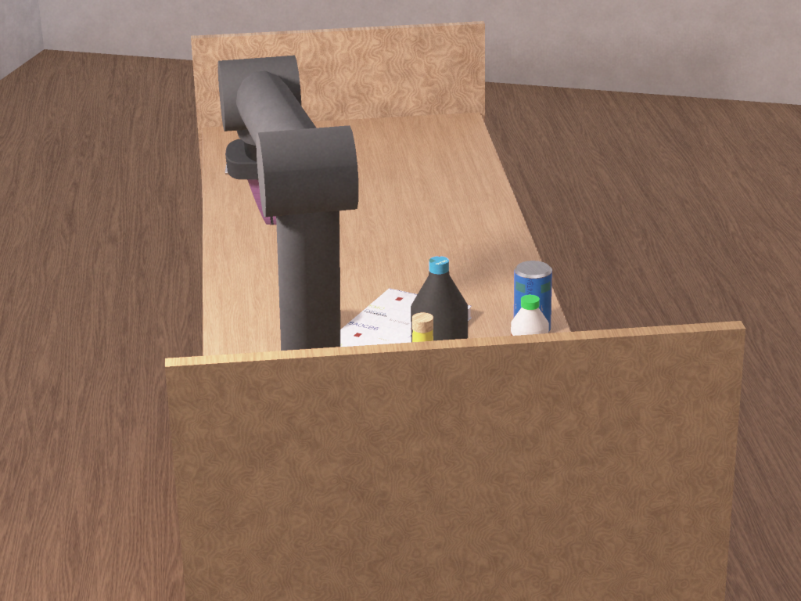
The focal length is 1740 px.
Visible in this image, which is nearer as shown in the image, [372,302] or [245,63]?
[245,63]

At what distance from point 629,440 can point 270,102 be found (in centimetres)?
70.8

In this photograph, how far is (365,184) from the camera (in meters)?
3.701

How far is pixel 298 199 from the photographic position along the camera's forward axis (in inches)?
84.53

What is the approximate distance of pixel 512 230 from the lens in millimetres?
3474

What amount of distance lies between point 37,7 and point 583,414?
4.962 meters

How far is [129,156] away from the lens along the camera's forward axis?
222.70 inches

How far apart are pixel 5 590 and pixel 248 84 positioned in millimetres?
1461

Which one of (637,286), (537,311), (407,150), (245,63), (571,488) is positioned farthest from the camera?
(637,286)

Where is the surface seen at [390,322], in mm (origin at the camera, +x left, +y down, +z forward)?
(17, 39, 3071)

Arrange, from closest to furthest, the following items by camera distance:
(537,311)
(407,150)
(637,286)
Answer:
(537,311) → (407,150) → (637,286)

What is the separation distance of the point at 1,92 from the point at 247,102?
3.961 metres

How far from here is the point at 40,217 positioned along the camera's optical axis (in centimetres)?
523.3

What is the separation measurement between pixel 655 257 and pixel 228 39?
153.8cm

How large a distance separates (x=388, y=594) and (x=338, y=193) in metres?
0.495

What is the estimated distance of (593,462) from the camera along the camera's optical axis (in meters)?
2.078

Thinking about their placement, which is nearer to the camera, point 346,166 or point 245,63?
point 346,166

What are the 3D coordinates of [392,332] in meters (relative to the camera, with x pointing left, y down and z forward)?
(0.014, 0.055, 3.039)

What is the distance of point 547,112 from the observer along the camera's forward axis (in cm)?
595.0

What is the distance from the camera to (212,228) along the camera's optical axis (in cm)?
351.2

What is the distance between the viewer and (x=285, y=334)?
2.315 metres

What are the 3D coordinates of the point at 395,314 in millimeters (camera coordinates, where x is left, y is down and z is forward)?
(9, 24, 3101)

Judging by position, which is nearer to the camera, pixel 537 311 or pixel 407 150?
pixel 537 311
